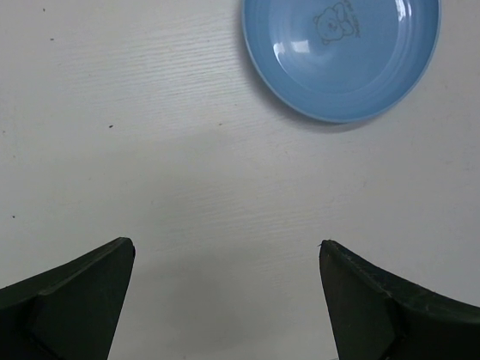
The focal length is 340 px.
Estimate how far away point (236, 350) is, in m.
0.387
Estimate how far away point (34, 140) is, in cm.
33.1
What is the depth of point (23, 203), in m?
0.339
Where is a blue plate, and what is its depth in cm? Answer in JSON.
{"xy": [341, 60], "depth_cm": 34.6}
